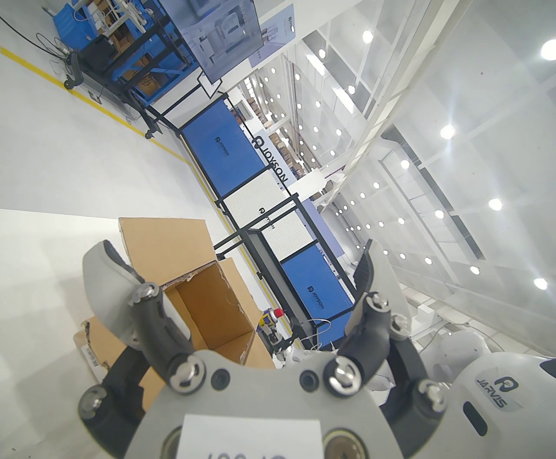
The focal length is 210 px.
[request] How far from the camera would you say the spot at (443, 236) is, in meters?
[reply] 4.95 m
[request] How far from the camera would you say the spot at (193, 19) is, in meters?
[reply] 1.81 m
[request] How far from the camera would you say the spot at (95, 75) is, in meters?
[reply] 1.83 m
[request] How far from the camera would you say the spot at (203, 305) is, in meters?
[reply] 0.60 m
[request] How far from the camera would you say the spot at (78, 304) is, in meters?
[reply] 0.35 m
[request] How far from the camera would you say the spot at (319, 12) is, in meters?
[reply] 2.84 m
